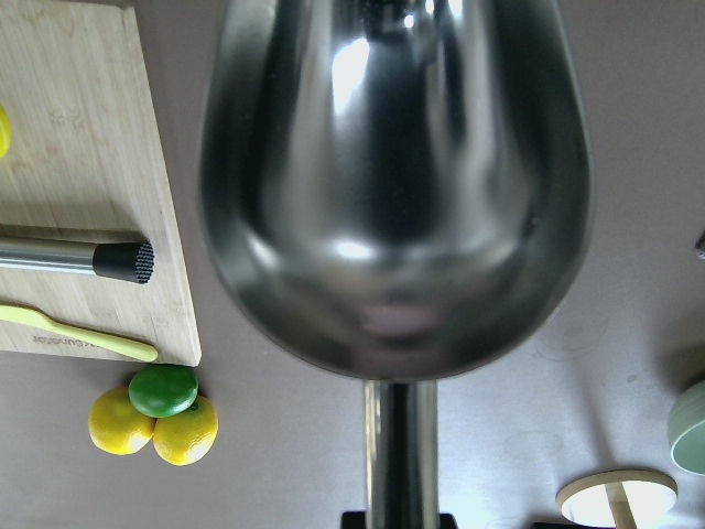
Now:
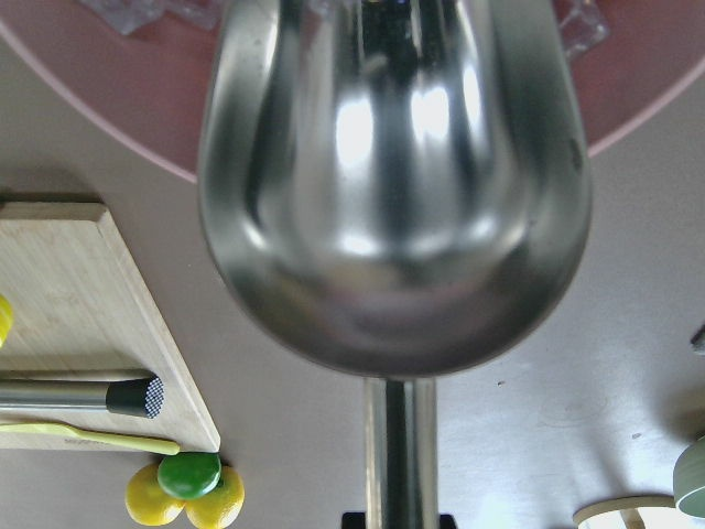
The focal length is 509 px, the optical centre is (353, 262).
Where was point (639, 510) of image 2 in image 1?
[625, 485]
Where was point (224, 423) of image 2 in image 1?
[208, 332]
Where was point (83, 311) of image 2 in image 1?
[86, 139]
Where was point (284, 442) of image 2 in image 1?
[268, 365]
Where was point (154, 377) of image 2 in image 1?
[147, 243]
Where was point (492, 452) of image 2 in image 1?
[483, 393]
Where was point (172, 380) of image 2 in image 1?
[165, 252]
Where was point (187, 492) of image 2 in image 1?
[159, 407]
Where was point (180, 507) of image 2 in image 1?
[147, 436]
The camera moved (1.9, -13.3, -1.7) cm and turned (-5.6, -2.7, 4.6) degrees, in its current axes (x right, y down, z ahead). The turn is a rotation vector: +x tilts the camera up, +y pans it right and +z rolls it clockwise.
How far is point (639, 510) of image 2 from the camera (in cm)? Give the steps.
Match in image 1: (625, 485)
Lens distortion: small
Corrected for the turn = (625, 485) rotated by (5.6, 2.7, -4.6) degrees = (661, 410)
Parallax in y = 410 - 510 = -100 px
Pixels from centre = 410 - 262 = 148 px
Depth = (focal length · move down - pixels from centre · move ahead) / parallax = (509 · (-13.3) - 148 · (-1.7)) / (-100) = (-6769.7 - (-251.6)) / (-100) = -6518.1 / (-100) = 65.2 cm
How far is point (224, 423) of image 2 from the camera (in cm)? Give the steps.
Match in image 1: (208, 332)
Lens distortion: small
Corrected for the turn = (208, 332) rotated by (5.6, 2.7, -4.6) degrees = (239, 292)
Parallax in y = 292 - 423 = -131 px
Pixels from centre = 292 - 262 = 30 px
Depth = (focal length · move down - pixels from centre · move ahead) / parallax = (509 · (-13.3) - 30 · (-1.7)) / (-131) = (-6769.7 - (-51)) / (-131) = -6718.7 / (-131) = 51.3 cm
